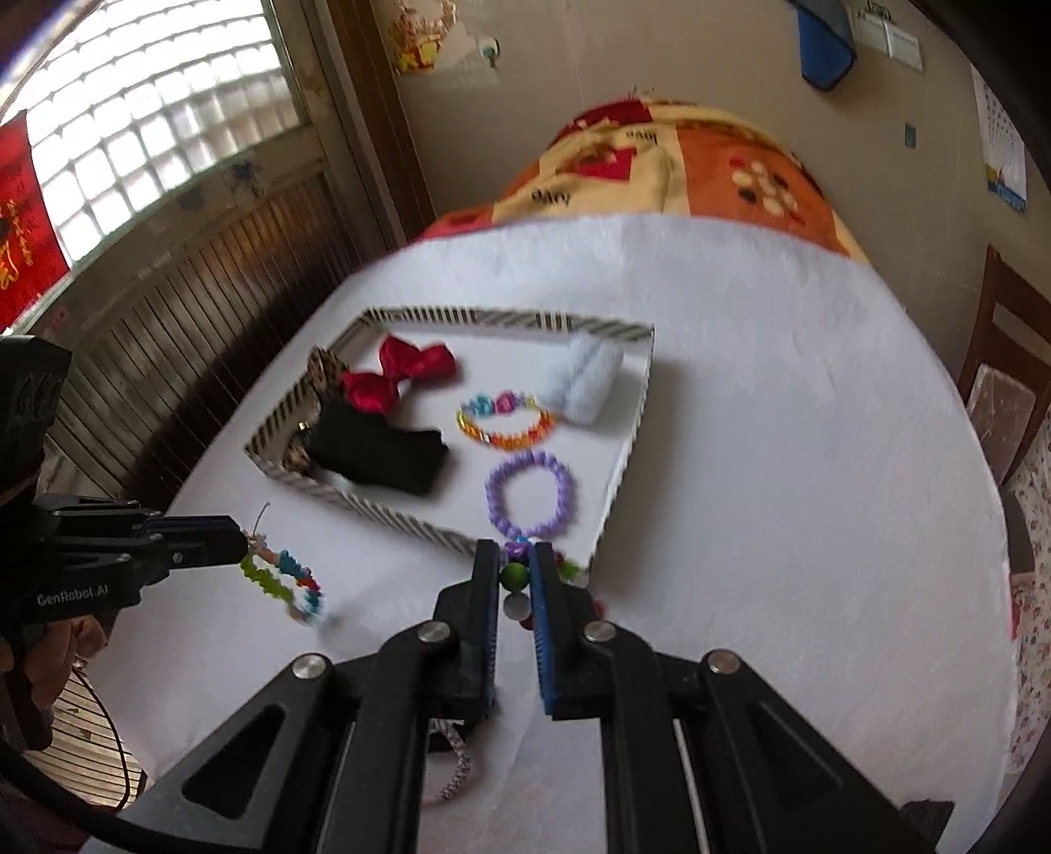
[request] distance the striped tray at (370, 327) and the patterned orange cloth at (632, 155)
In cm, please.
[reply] Close to 47.1 centimetres.
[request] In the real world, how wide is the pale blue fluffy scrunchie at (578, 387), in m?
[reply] Probably around 0.043 metres.
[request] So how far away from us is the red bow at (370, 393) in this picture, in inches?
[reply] The depth is 13.5 inches.
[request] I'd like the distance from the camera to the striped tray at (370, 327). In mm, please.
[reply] Roughly 449 millimetres from the viewpoint.
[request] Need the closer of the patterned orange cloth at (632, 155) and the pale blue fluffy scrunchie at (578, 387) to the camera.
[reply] The pale blue fluffy scrunchie, I think.
